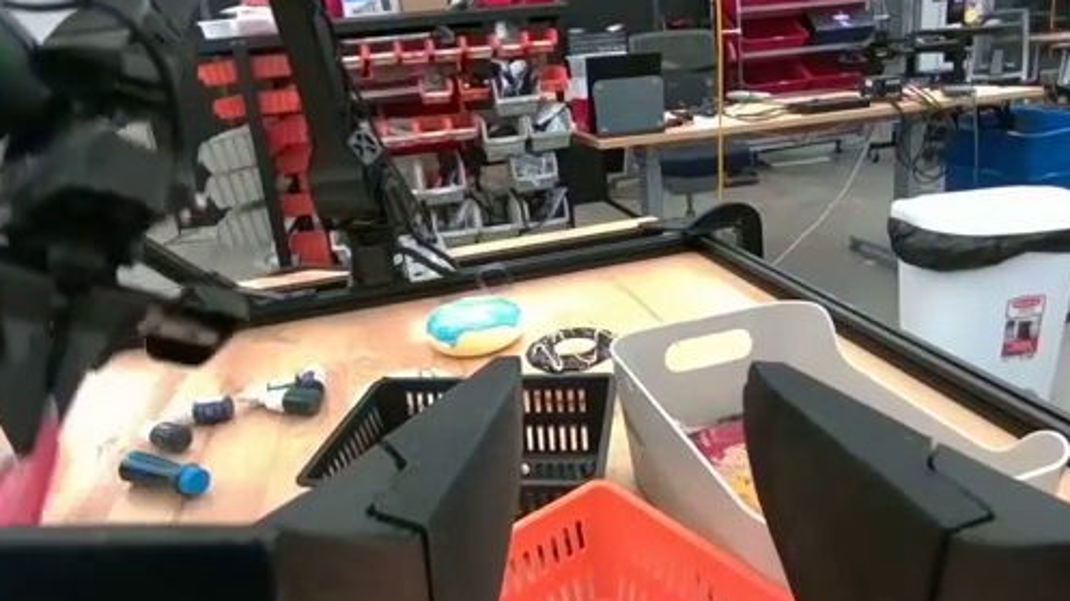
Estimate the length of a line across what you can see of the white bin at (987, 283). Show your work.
Real size ≈ 43.2 cm
Edges: (895, 253), (1068, 297)
Apparent size = sqrt((1068 - 895)^2 + (297 - 253)^2) = 179 px
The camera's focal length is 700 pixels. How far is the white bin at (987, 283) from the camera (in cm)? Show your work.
Depth = focal length * real size / apparent size = 700 * 43.2 / 179 = 168.9 cm
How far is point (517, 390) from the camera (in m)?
0.094
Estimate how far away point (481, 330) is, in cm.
61.1
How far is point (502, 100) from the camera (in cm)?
221.4
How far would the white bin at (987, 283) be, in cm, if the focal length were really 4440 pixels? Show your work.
Depth = focal length * real size / apparent size = 4440 * 43.2 / 179 = 1071.6 cm
